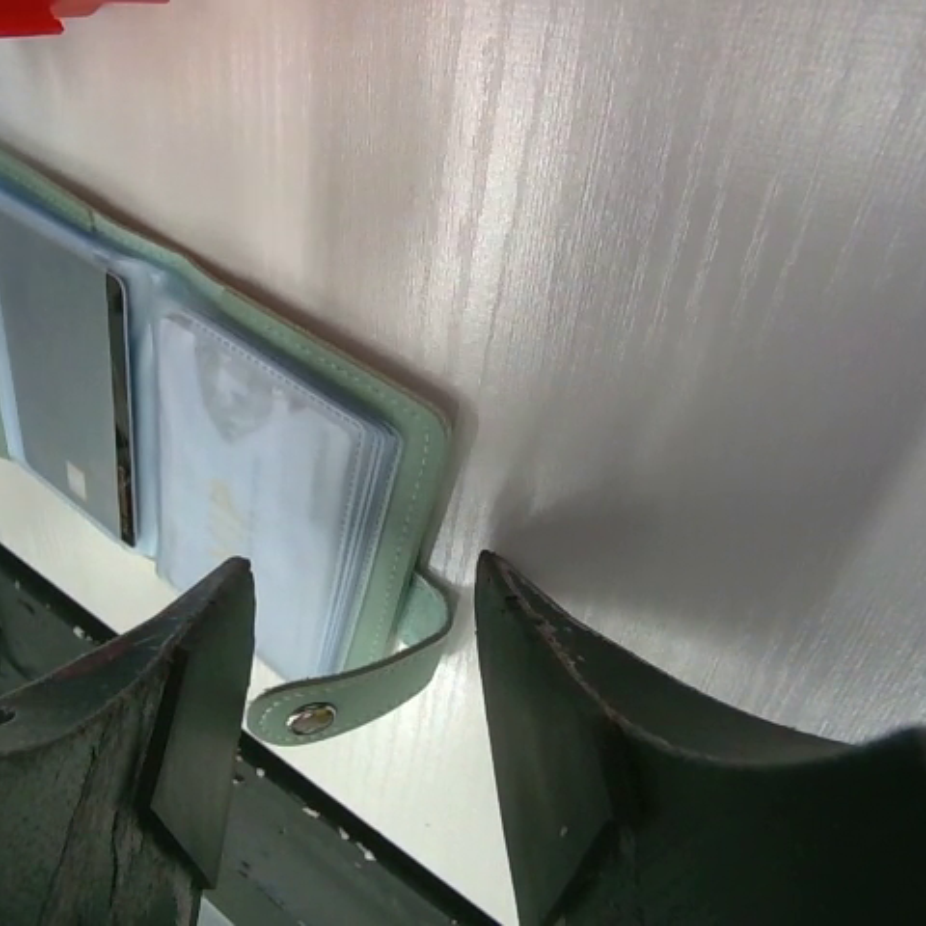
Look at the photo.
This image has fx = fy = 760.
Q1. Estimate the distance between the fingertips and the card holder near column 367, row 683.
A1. about 2 cm

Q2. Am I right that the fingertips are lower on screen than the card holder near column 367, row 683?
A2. no

